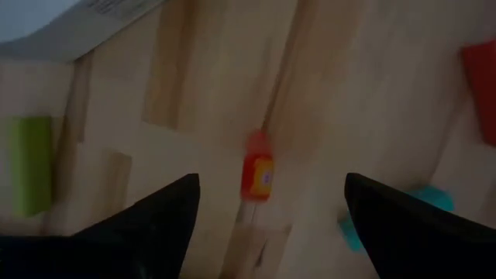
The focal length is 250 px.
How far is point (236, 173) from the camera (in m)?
0.200
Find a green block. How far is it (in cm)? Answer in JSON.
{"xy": [29, 130], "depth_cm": 18.6}
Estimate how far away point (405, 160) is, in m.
0.195
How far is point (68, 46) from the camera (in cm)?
16.5
